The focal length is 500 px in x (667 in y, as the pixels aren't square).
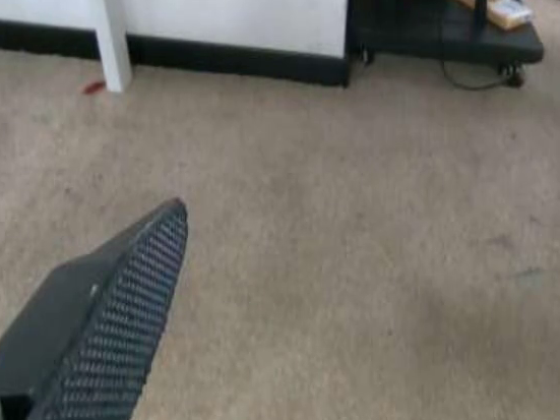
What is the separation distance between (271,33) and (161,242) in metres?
0.875

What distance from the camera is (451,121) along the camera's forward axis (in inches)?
35.32

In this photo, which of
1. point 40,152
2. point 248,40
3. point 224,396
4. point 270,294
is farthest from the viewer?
point 248,40

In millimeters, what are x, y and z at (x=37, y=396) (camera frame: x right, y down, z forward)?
(-34, 19, 76)

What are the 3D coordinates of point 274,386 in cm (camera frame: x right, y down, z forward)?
(-0.2, 14.8, 57.0)

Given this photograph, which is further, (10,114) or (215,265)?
(10,114)

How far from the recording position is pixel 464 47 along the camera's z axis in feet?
3.114

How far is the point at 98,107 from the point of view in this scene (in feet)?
3.032

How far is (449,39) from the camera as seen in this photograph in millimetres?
955

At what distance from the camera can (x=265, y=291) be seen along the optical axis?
656 mm

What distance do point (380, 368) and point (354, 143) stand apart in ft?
1.168

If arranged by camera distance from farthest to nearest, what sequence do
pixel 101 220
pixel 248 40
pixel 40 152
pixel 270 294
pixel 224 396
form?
1. pixel 248 40
2. pixel 40 152
3. pixel 101 220
4. pixel 270 294
5. pixel 224 396

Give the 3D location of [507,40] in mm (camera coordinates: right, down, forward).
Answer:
(472, -262, 950)

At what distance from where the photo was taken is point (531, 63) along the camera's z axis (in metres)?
0.947

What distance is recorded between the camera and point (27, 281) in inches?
26.69

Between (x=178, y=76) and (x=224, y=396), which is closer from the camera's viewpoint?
(x=224, y=396)

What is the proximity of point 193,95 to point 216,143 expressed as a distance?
0.134m

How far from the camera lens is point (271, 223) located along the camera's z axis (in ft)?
2.411

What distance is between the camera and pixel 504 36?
37.84 inches

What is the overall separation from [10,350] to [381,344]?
55.4 cm

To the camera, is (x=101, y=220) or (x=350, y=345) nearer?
(x=350, y=345)

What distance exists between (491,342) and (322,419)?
22.7 centimetres

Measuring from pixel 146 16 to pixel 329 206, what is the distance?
479mm
